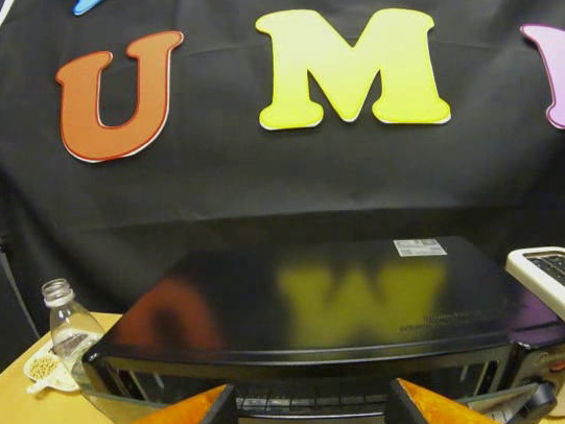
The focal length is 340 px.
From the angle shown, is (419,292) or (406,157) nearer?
(419,292)

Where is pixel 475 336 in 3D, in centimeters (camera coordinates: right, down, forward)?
(10.7, 7.6, 15.0)

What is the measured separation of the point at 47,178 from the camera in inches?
23.64

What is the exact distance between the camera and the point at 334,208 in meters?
0.56

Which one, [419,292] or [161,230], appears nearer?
[419,292]

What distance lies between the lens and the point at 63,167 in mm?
598

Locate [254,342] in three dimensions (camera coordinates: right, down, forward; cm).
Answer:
(-1.8, 8.3, 17.6)

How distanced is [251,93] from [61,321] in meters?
0.49

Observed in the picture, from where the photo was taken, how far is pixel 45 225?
0.62m

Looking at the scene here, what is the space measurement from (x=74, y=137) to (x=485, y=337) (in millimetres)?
755

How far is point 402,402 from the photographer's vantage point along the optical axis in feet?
0.35

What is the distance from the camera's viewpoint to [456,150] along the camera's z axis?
0.53 metres

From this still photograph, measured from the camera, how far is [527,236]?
525 mm

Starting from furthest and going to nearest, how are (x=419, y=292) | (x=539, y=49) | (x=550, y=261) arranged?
(x=539, y=49) → (x=550, y=261) → (x=419, y=292)

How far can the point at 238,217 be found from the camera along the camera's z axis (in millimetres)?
587

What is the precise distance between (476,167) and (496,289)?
0.41 metres

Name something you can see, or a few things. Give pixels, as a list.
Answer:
- clear bottle (69, 327)

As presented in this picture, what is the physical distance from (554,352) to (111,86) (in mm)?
779
